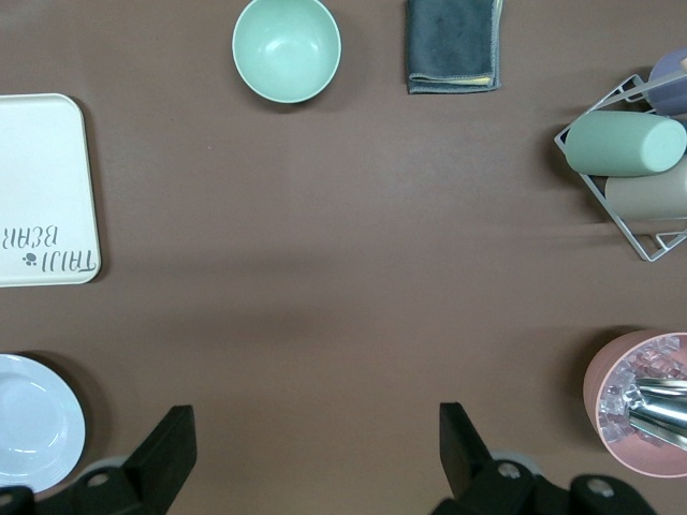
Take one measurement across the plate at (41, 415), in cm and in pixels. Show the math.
True size ~ 19.1 cm
Edge pixels: (42, 365), (42, 489)
Apparent size = 489 - 365 = 124 px
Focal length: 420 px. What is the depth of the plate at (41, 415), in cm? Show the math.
Distance = focal length * true size / apparent size = 420 * 19.1 / 124 = 64.7 cm
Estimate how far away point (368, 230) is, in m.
0.59
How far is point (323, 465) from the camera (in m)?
0.64
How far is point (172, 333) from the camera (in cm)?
61.8
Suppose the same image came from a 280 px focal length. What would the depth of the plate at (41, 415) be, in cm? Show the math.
Distance = focal length * true size / apparent size = 280 * 19.1 / 124 = 43.1 cm
